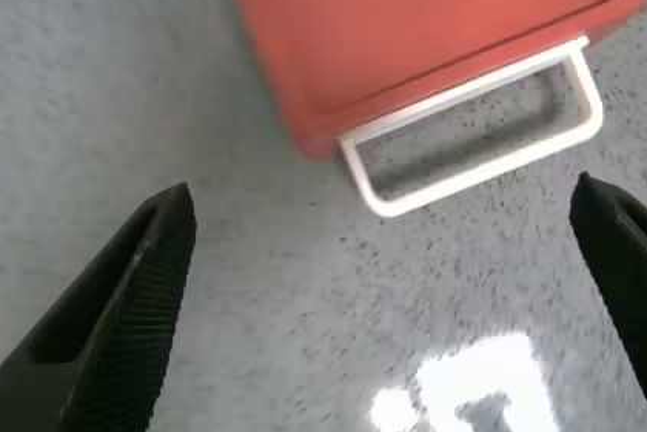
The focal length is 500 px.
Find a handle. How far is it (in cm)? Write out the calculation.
Location: (566, 51)
Edge pixels: (355, 179), (594, 84)
Size in pixels = √((594 - 355)² + (179 - 84)²) = 257 px
True size ≈ 14.6 cm
Depth = focal length · true size / size in pixels = 500 · 14.6 / 257 = 28.4 cm
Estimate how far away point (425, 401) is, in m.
0.33
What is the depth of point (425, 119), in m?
0.33
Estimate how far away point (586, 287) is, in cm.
32.6
